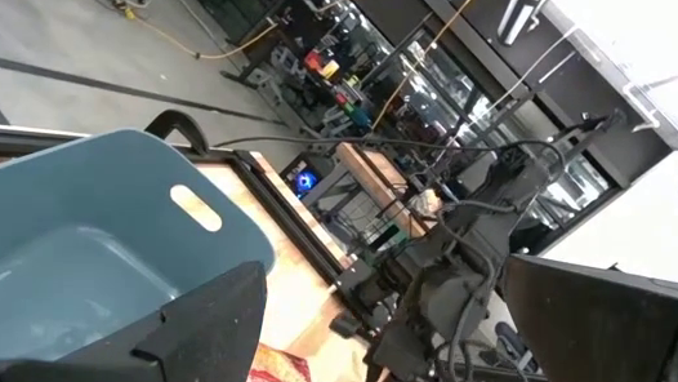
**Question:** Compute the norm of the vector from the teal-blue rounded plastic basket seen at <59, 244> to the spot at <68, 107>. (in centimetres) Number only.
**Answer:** 249

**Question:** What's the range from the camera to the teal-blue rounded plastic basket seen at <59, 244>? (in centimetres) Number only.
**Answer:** 39

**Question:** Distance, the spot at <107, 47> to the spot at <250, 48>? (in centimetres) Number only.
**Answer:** 232

